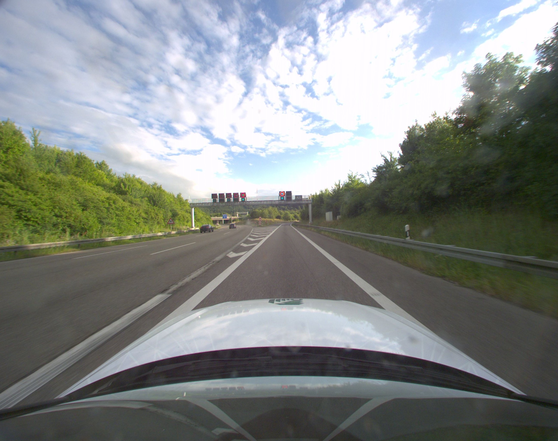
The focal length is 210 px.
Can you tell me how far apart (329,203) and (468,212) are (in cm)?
3302

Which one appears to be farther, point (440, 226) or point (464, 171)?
point (464, 171)

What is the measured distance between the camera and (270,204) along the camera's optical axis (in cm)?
5266

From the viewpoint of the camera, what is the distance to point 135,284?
526 centimetres

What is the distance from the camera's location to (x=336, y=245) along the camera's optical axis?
1313 cm

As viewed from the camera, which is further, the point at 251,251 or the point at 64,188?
the point at 64,188

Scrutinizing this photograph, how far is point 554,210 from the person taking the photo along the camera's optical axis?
727 centimetres

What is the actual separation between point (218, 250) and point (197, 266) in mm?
3981

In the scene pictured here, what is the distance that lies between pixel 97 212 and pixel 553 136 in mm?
33894

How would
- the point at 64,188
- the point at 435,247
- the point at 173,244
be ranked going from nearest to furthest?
the point at 435,247
the point at 173,244
the point at 64,188

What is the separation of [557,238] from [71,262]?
59.5 ft

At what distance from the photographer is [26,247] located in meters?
12.4

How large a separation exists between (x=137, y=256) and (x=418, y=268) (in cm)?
1173

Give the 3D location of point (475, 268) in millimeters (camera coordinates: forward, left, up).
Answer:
(5258, -4846, -1219)

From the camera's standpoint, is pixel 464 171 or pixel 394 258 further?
pixel 464 171

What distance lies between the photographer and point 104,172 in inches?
1789

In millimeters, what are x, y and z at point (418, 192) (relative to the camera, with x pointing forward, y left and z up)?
(13933, -9052, 1782)

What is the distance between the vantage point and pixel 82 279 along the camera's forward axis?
5.81m

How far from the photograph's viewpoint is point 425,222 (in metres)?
13.5

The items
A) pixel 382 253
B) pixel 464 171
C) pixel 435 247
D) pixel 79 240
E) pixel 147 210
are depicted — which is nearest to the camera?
pixel 435 247

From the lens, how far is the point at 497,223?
8980 mm

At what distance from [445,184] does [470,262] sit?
866cm

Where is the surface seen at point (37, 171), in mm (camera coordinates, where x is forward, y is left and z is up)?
(19147, 22506, 4337)
